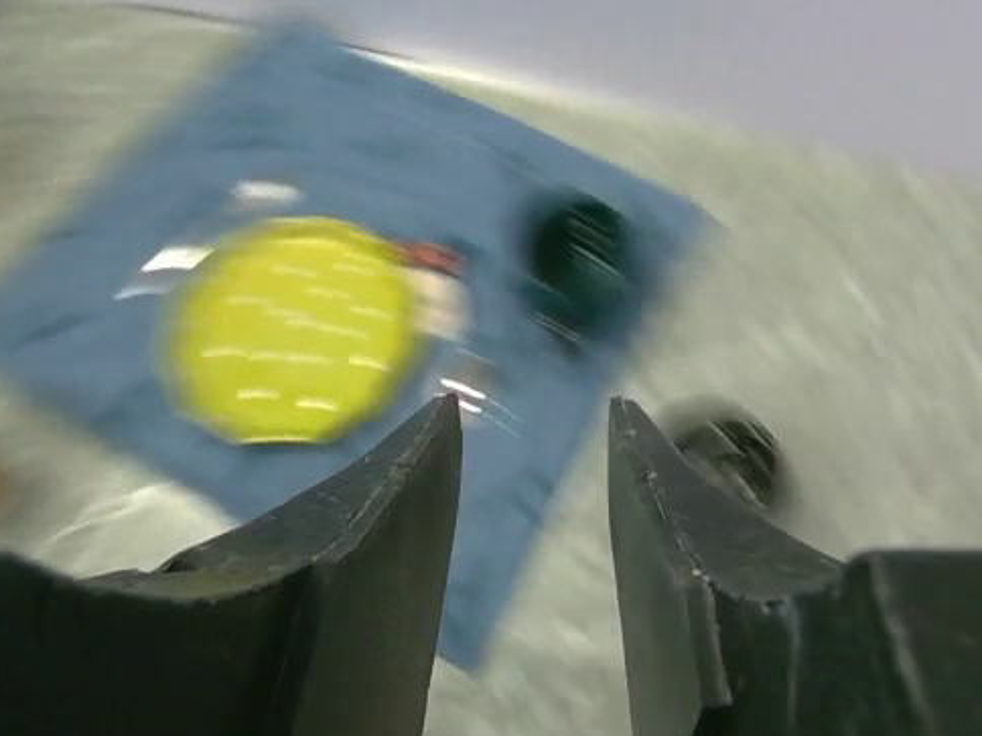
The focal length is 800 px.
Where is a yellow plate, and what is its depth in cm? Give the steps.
Position in the image: (293, 325)
Edges: (164, 334), (413, 326)
Size in the image = sqrt((413 - 164)^2 + (334 - 326)^2) = 249 px
Actual size: about 20.0 cm
Depth = focal length * actual size / size in the image = 800 * 20.0 / 249 = 64.3 cm
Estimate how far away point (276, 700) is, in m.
0.06
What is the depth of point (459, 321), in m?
0.64
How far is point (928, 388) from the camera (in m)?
0.62
